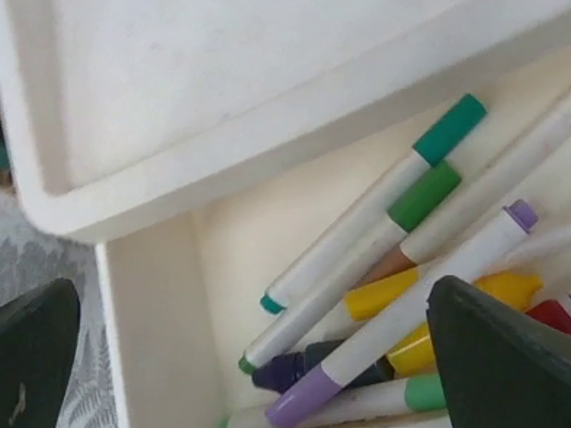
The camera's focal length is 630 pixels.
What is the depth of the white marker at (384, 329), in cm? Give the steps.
Physical size: about 12.5 cm
Edge pixels: (272, 422), (532, 208)
Size in the image = sqrt((532 - 272)^2 + (422 - 208)^2) = 337 px
Distance from the camera = focal length * physical size / size in the image = 630 * 12.5 / 337 = 23.4 cm
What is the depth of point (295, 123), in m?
0.193
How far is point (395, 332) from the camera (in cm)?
23.0
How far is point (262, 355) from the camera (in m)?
0.267
